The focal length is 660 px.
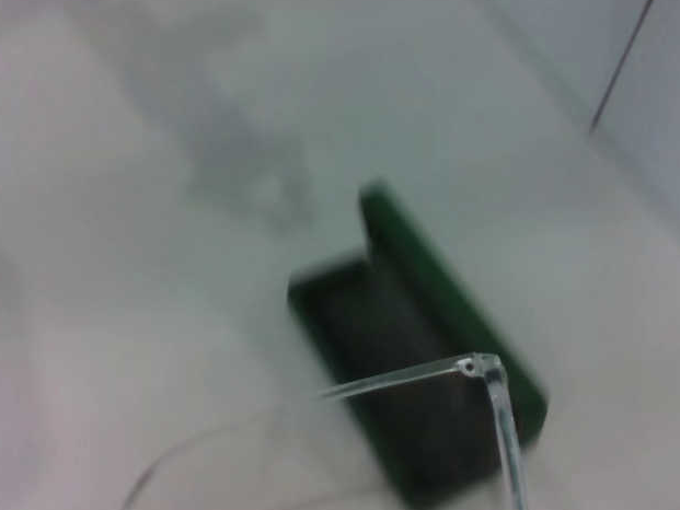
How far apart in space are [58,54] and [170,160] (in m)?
0.158

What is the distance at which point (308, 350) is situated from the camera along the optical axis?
401 millimetres

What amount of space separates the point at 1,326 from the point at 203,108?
22.7cm

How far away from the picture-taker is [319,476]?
35.6 centimetres

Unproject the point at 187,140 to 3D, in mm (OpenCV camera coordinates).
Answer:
(-115, -87, 507)

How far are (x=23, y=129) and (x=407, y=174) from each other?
0.936 ft

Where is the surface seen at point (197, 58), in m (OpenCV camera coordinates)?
(-0.120, -0.167, 0.568)

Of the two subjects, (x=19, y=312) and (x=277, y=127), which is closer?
(x=19, y=312)

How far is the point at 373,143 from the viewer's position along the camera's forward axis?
0.504m

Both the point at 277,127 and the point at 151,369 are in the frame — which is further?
the point at 277,127

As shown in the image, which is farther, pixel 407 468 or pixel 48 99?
pixel 48 99

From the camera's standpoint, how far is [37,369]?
384mm

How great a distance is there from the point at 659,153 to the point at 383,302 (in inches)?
9.48

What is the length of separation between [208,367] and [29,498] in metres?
0.111

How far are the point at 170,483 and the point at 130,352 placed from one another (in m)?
0.083

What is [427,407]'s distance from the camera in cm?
38.3

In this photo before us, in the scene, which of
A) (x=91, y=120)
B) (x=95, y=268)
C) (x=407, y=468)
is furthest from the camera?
(x=91, y=120)

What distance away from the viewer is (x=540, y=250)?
45.2 cm

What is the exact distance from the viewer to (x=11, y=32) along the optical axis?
1.856ft

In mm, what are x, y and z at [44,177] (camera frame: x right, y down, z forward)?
(-206, -54, 470)

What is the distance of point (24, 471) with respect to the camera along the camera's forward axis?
35.0 cm

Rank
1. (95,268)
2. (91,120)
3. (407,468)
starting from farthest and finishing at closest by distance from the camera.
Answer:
(91,120) > (95,268) > (407,468)

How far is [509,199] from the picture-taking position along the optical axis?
478mm
